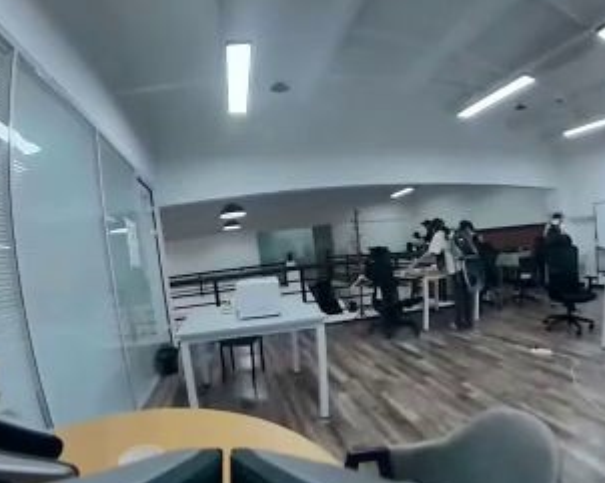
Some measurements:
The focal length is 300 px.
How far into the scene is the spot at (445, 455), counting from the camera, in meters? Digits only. 0.637
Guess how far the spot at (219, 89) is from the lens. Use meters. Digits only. 3.835
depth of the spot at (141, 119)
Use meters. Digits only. 3.675
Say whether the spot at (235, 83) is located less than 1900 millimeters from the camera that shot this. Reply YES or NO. NO
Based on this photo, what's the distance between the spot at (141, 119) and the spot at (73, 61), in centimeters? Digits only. 209.1
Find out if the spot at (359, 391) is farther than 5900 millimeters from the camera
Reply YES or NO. NO
